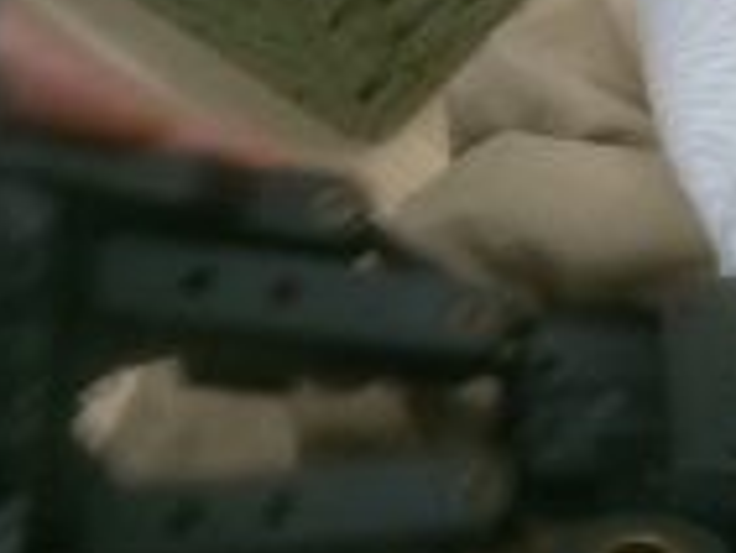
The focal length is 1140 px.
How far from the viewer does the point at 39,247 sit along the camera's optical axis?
0.412 feet

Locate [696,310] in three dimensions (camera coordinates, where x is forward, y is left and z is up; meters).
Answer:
(0.121, -0.036, -0.004)

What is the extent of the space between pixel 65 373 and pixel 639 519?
59 mm

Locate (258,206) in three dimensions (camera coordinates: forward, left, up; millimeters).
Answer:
(141, 12, 8)

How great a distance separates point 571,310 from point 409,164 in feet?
0.646

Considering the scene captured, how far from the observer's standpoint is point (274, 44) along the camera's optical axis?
0.355 metres

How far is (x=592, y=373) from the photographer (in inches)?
5.93

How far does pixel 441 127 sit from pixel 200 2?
83 millimetres

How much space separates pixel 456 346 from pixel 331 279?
20 mm

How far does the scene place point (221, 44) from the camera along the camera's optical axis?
392 mm

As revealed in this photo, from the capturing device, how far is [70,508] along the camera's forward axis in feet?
0.370

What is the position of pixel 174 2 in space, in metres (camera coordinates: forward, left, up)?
(0.395, 0.059, 0.089)

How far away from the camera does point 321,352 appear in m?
0.140

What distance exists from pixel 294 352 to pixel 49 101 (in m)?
0.037

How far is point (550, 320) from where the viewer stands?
156 millimetres

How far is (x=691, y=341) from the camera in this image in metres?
0.114

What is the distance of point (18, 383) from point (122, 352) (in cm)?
1.9

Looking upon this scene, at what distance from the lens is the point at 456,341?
151 millimetres
